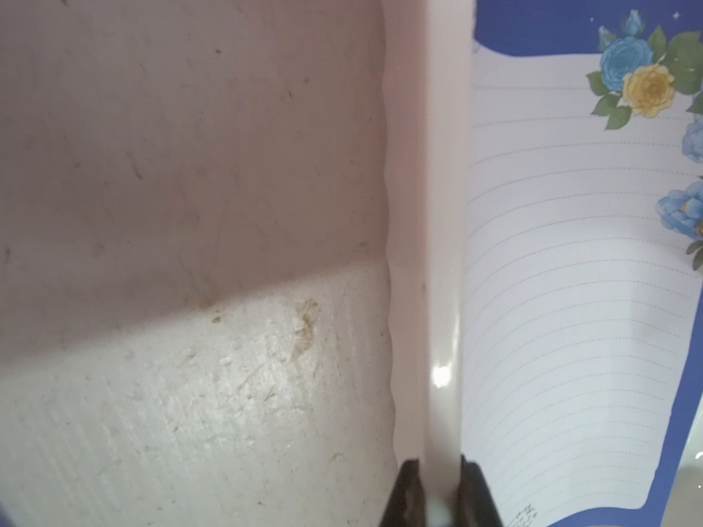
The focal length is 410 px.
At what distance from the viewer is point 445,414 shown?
0.079 metres

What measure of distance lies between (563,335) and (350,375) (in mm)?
87

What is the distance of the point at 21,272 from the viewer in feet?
0.394

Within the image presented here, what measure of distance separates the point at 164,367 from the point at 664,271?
19.5 centimetres

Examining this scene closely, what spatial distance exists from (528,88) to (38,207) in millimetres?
138

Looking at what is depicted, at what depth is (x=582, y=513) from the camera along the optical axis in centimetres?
19.2

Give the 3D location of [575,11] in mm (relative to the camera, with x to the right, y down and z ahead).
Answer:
(72, -76, 119)

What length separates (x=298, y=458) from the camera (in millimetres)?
156

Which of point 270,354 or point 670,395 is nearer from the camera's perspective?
point 270,354

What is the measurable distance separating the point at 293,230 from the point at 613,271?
12.7cm

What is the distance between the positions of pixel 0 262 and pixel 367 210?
0.300 feet

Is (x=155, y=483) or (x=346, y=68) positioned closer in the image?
(x=346, y=68)

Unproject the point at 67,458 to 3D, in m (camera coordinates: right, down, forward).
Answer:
(-0.077, 0.051, 0.135)

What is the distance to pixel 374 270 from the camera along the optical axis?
14.2cm

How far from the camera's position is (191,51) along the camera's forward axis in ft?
0.376

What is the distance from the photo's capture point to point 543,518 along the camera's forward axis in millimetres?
184

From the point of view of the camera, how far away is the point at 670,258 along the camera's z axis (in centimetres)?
15.7

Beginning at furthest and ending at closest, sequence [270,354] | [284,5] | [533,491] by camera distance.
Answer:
[533,491], [270,354], [284,5]

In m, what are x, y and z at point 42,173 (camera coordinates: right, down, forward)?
(-0.072, -0.020, 0.115)

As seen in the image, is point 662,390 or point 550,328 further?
point 662,390

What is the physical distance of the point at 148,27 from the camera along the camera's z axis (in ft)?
0.366

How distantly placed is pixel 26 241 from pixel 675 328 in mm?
242

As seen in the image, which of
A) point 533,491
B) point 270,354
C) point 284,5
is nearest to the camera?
point 284,5
